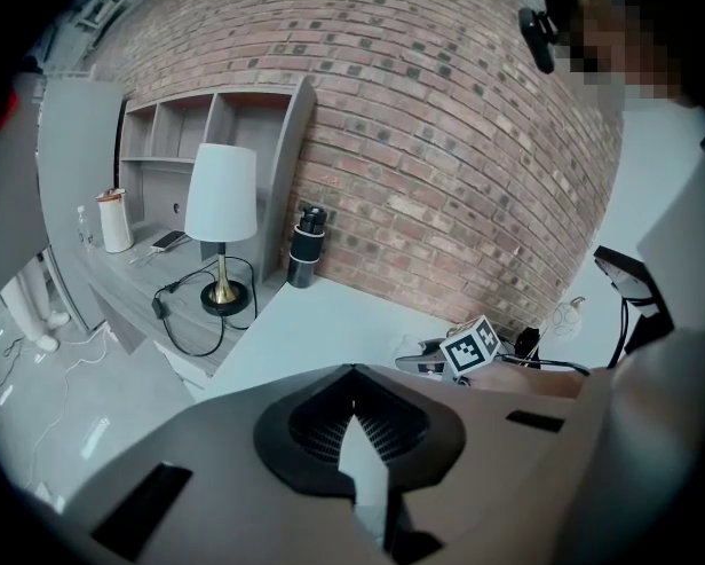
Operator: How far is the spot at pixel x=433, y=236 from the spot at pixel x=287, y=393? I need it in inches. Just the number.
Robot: 23.6
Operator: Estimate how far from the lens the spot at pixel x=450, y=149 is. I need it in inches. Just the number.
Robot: 15.9
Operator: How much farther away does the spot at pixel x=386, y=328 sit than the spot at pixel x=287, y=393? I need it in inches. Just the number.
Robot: 18.5
